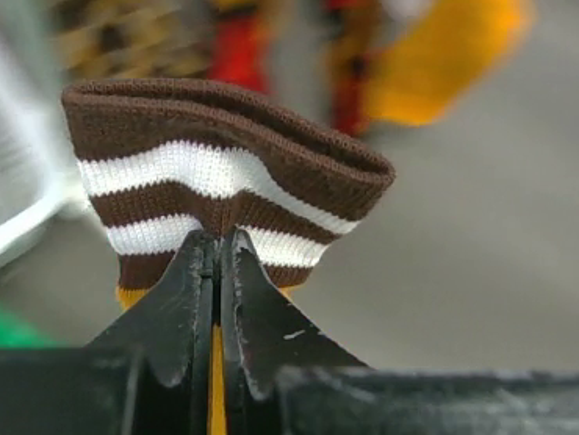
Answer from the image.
- Do you see a mustard-orange sock anywhere?
- yes
- I'd like the distance from the camera to point (x=28, y=213). Answer in a sentence.
- Measured from the camera, point (x=28, y=213) is 37.3 cm away.
